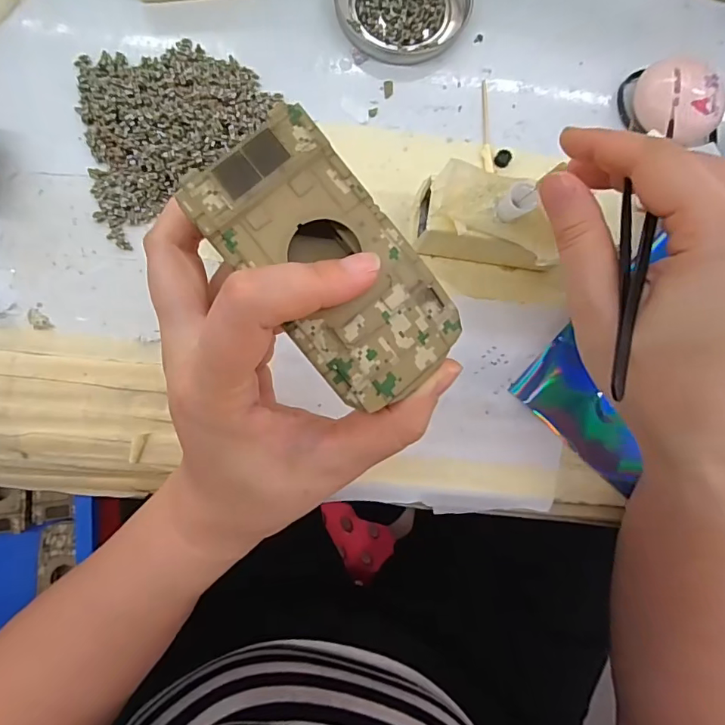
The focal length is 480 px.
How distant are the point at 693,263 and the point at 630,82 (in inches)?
6.97

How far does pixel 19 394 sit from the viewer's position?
221 millimetres

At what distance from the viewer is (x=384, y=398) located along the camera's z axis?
0.535 feet

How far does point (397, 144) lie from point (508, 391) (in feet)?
0.493

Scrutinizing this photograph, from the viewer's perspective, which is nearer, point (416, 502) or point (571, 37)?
point (416, 502)

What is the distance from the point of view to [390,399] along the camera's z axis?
0.164 m

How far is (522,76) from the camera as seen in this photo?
0.287m

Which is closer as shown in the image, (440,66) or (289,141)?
(289,141)

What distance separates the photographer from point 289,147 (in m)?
0.149

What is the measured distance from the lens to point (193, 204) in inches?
5.65

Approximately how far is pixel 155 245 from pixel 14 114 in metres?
0.169

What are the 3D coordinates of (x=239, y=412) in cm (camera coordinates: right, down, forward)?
(-4.1, 1.6, 15.5)

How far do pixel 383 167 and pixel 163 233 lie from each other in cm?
15.1

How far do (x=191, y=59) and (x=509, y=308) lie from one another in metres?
0.224

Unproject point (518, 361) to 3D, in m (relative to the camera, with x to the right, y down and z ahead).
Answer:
(0.082, -0.001, 0.263)

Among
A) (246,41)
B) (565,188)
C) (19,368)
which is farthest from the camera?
(246,41)

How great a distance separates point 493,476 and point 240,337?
16.9 centimetres

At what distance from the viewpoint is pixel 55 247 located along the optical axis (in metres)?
0.237

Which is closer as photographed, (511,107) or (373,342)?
(373,342)

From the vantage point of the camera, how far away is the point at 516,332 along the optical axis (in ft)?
0.867

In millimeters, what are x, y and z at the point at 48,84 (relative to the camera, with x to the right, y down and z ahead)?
(-172, -153, 244)

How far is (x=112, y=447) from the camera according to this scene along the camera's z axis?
0.225 m

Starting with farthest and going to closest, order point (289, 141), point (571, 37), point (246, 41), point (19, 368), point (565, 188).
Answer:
point (571, 37) > point (246, 41) > point (19, 368) > point (565, 188) > point (289, 141)
